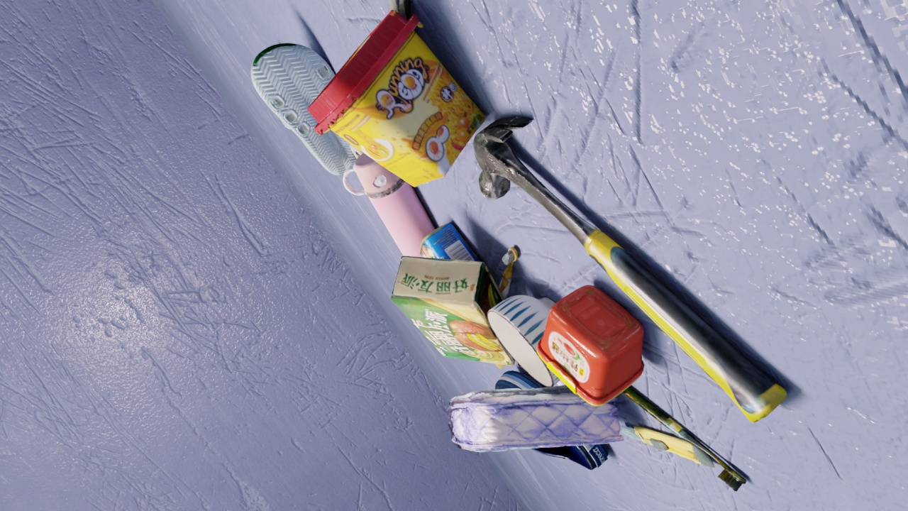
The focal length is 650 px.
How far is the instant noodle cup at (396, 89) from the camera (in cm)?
59.0
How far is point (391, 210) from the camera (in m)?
0.952
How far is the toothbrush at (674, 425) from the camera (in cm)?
68.5
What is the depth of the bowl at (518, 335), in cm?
77.7
